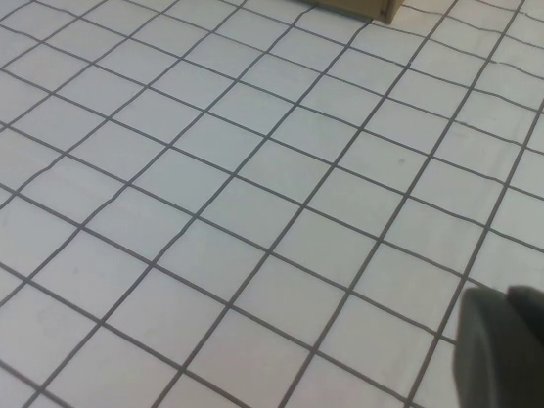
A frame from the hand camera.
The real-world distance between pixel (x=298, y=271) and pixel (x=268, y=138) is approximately 105 mm.
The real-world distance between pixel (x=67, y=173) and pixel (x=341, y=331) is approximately 188 mm.
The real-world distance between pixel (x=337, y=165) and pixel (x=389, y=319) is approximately 109 mm.
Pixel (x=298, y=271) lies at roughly 308 mm from the camera.
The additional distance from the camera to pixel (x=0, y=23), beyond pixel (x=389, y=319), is 171 mm.
